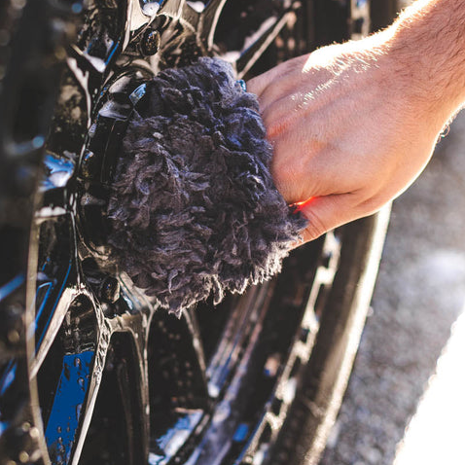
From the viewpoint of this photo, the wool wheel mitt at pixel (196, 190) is 0.605m away.
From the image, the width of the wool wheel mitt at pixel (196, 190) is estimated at 0.095m.
